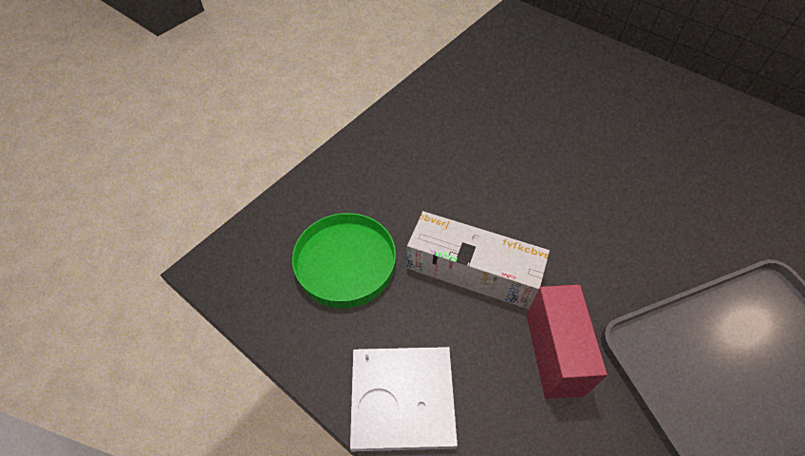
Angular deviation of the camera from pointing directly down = 35°
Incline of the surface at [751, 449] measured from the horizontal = 0°
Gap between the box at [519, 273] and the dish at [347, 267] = 17 mm
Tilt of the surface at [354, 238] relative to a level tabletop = 0°
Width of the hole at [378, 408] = 50 mm
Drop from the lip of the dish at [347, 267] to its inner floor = 23 mm
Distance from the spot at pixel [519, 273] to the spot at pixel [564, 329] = 98 mm
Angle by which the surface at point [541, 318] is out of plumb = 0°
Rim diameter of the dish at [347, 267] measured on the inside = 146 mm
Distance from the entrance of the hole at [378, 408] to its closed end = 6 mm
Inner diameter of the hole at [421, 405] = 10 mm
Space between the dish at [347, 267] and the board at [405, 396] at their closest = 66 mm
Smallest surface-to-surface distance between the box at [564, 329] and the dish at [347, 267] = 195 mm
